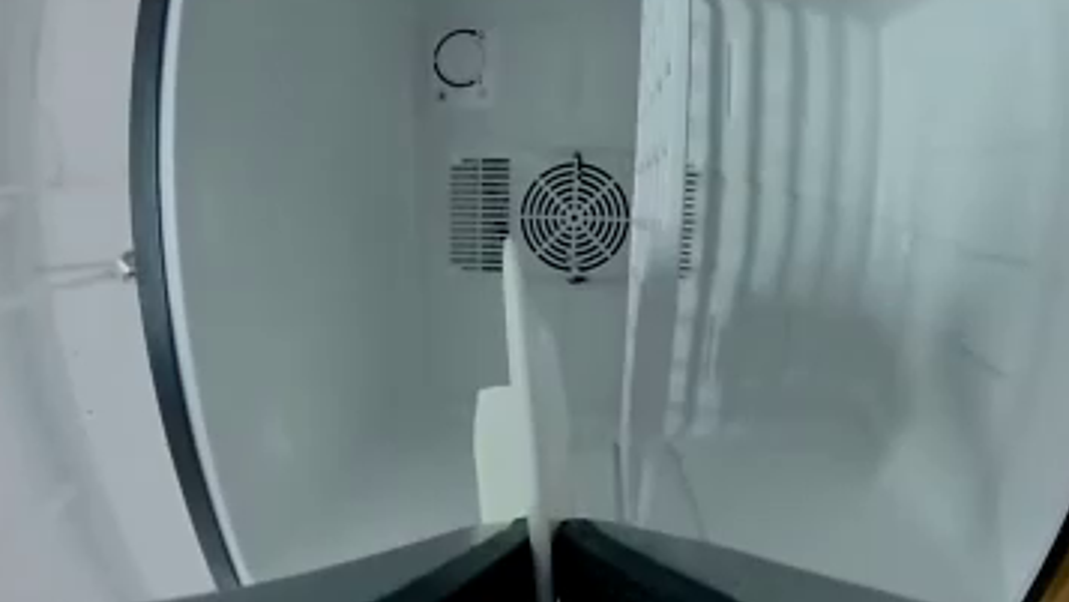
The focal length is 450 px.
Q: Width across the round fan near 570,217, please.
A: Approx. 8.7 cm.
